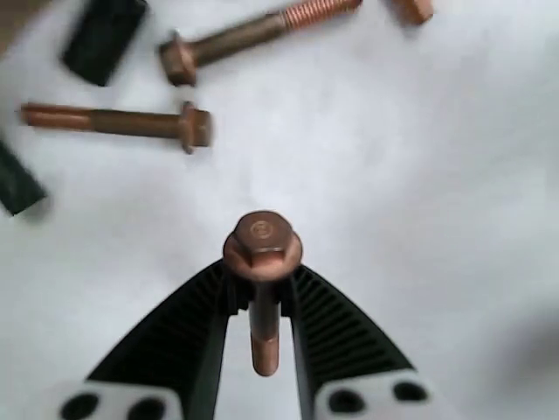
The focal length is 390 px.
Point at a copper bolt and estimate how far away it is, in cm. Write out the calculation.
Position in the image: (190, 127)
Opposite edges: (47, 128), (210, 128)
Apparent size = 210 - 47 = 163 px
Physical size ≈ 6.6 cm
Depth = focal length · physical size / apparent size = 390 · 6.6 / 163 = 15.8 cm
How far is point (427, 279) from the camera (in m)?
0.194
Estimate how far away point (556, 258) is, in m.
0.189
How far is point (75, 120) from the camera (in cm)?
15.3
